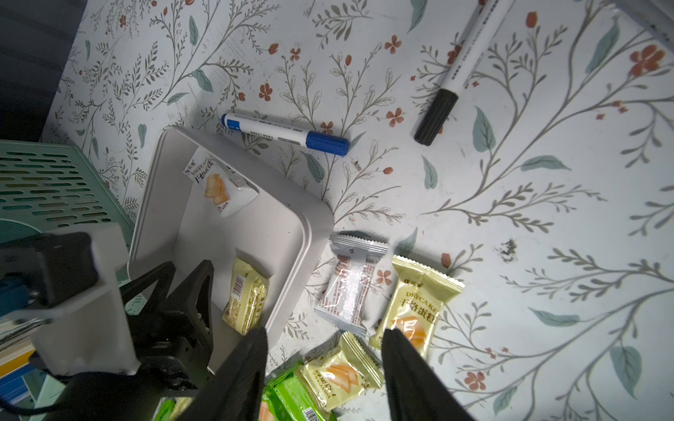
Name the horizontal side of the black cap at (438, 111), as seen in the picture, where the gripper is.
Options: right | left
left
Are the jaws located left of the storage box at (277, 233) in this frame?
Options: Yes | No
No
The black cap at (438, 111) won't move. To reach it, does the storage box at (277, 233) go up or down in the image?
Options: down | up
up
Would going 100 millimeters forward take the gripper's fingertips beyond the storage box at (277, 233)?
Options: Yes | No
No
